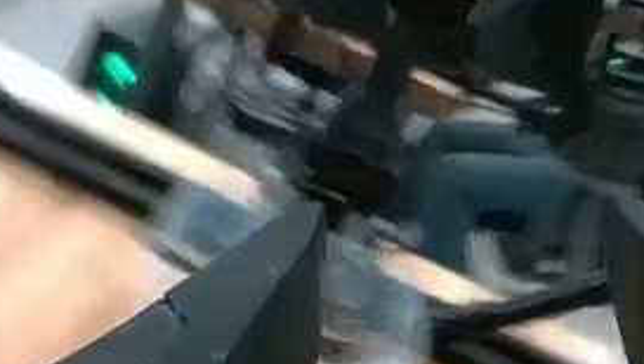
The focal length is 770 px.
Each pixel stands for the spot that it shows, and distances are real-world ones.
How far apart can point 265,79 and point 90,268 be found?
234.1 cm

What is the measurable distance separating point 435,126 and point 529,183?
28.3 cm

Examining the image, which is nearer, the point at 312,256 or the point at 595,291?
the point at 312,256

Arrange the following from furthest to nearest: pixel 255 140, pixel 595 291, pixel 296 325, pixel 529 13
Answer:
pixel 255 140 → pixel 595 291 → pixel 529 13 → pixel 296 325

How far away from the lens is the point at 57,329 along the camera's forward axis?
1.766 ft

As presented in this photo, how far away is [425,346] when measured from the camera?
68.2cm

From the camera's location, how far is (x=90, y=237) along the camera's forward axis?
0.644 meters

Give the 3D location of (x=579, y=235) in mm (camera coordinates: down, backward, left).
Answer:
(131, -1837, -632)

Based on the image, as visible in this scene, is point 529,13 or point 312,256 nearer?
point 312,256

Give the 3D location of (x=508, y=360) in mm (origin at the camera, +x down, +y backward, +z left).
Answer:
(162, -704, -172)

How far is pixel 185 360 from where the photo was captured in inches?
2.57

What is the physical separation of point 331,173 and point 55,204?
9.12 inches

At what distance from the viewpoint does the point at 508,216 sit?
187.2cm

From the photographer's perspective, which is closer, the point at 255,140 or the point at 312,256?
the point at 312,256

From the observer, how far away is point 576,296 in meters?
0.648

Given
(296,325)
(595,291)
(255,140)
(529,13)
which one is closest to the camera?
(296,325)

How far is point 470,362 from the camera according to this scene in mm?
686

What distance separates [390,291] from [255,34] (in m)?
1.145

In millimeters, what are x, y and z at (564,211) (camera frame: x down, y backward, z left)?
(72, -1826, -594)

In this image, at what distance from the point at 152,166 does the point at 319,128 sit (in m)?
0.204

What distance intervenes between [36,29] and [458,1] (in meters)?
3.415

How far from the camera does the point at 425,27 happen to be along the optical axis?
0.301m

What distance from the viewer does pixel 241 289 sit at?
0.259 ft
